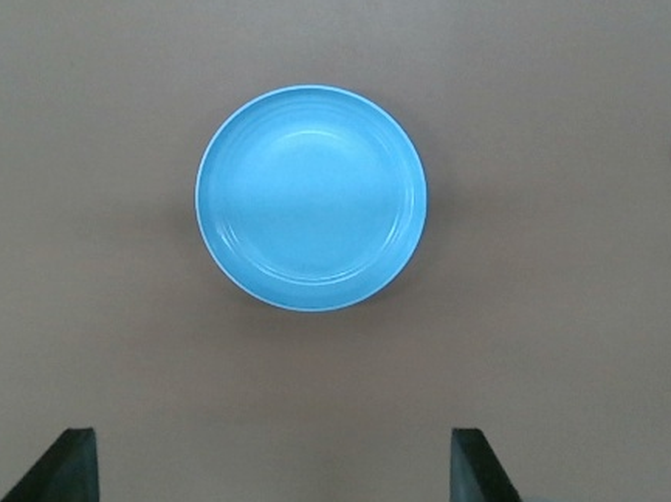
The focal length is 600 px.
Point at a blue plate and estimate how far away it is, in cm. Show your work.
Location: (310, 191)
Endpoints: (196, 198), (425, 198)
Apparent size = 425 - 196 = 229 px
True size ≈ 19.5 cm
Depth = focal length · true size / apparent size = 600 · 19.5 / 229 = 51.1 cm
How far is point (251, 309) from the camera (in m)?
0.558
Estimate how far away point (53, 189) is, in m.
0.537
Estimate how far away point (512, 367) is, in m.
0.565
